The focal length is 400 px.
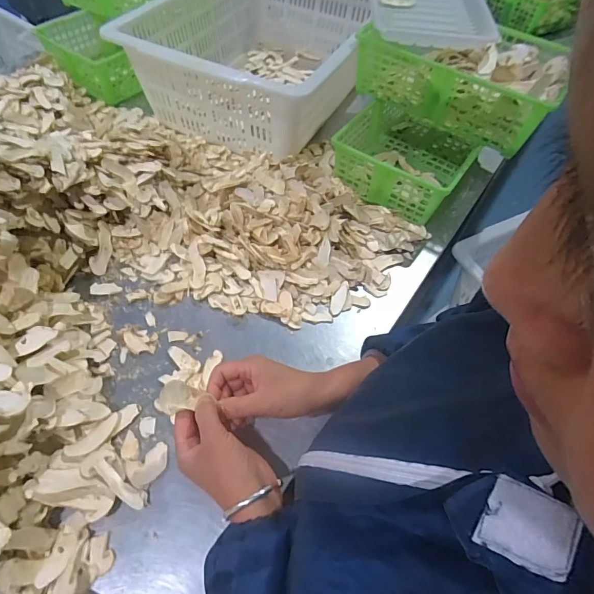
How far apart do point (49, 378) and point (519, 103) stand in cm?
76.1

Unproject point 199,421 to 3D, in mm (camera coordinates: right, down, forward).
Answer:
(-97, 123, 394)

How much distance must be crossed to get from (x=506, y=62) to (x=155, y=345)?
0.76 metres

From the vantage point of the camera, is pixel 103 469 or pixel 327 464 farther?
pixel 103 469

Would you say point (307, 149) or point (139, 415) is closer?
point (139, 415)

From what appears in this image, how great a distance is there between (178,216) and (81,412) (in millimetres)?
335

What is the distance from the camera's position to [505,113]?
65.0 centimetres

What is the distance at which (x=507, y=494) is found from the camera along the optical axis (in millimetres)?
169

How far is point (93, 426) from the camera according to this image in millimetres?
453

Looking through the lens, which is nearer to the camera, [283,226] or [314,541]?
[314,541]

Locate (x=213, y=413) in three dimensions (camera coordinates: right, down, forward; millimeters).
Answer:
(-83, 116, 397)

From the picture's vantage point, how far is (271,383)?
429 millimetres

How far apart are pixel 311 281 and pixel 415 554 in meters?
0.42

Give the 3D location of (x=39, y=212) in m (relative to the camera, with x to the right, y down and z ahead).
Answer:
(-0.358, -0.118, 0.533)

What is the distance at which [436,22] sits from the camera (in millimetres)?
754

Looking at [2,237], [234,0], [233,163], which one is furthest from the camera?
[234,0]

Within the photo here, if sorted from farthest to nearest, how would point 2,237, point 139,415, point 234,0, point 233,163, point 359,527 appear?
point 234,0, point 233,163, point 139,415, point 2,237, point 359,527

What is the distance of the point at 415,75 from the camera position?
700 mm

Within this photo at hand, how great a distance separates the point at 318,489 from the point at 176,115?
759mm

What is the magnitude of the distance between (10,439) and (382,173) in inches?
24.53

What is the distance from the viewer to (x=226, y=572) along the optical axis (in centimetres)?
31.6

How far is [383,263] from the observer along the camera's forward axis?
66.4 centimetres

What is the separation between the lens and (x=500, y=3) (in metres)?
1.39
